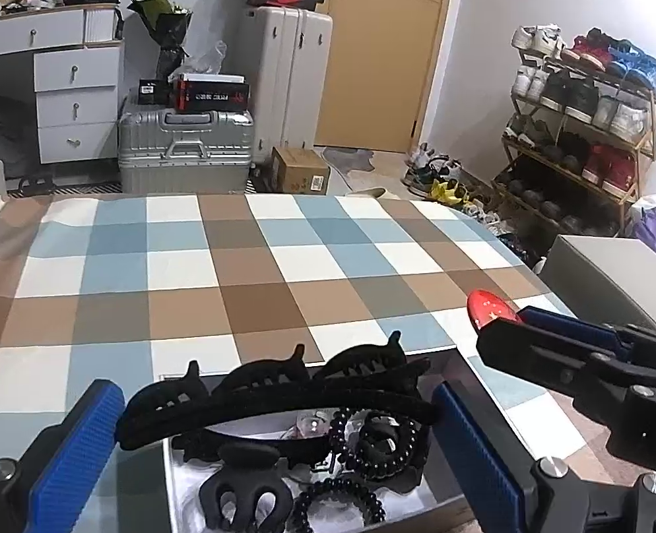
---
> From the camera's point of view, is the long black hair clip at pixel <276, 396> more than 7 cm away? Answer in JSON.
{"answer": true}
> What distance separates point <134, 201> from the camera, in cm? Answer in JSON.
{"answer_cm": 45.9}
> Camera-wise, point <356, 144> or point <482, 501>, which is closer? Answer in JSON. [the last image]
{"answer": "point <482, 501>"}
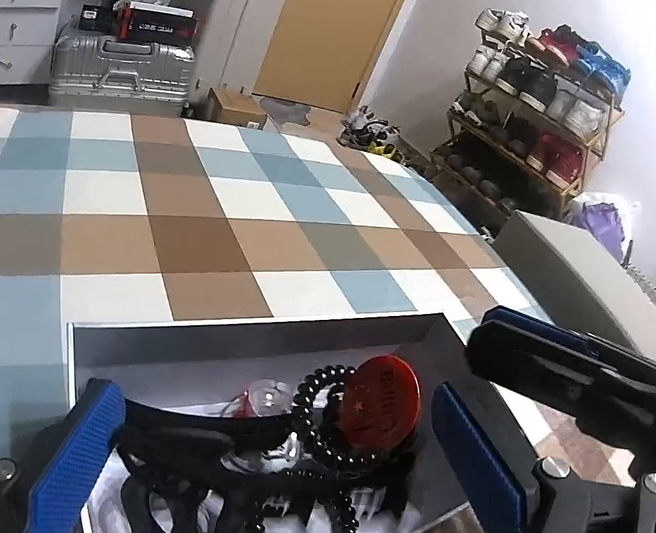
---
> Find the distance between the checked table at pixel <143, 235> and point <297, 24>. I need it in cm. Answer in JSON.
{"answer_cm": 210.3}
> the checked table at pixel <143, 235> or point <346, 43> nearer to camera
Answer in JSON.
{"answer": "checked table at pixel <143, 235>"}
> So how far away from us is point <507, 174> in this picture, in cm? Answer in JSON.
{"answer_cm": 154.4}
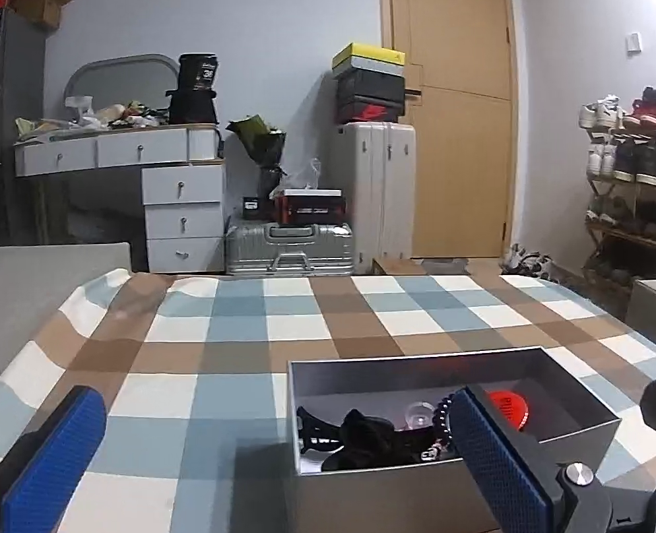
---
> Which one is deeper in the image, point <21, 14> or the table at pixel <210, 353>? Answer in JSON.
{"answer": "point <21, 14>"}
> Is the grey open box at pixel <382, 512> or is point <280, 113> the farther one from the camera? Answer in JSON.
{"answer": "point <280, 113>"}
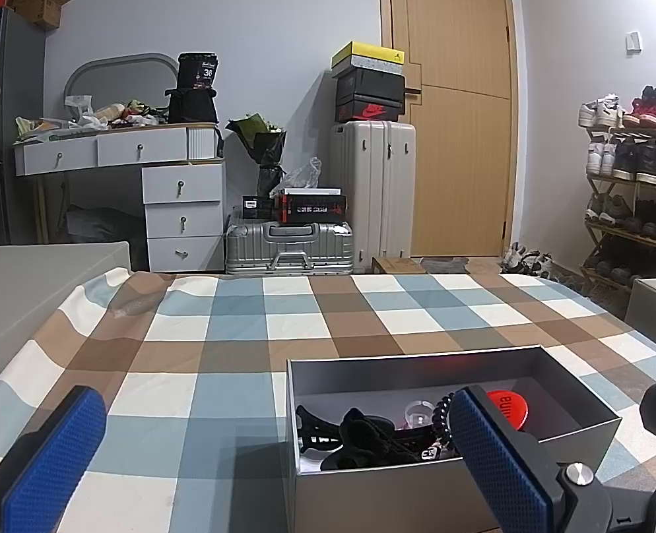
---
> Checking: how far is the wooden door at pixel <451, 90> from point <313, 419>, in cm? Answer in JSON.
{"answer_cm": 235.2}
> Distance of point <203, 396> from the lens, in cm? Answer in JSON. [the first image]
{"answer_cm": 10.4}
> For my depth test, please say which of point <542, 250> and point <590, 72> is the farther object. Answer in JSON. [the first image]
{"answer": "point <542, 250>"}
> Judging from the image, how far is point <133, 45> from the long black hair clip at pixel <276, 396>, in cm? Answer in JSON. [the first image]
{"answer_cm": 195.0}
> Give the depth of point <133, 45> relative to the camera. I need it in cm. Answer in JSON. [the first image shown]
{"answer_cm": 150.7}
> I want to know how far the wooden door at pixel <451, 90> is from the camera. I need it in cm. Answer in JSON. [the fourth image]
{"answer_cm": 216.0}
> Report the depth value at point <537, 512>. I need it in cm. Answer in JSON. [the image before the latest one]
{"answer_cm": 6.1}
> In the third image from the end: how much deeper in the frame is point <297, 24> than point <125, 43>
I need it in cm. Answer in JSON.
{"answer_cm": 91.0}
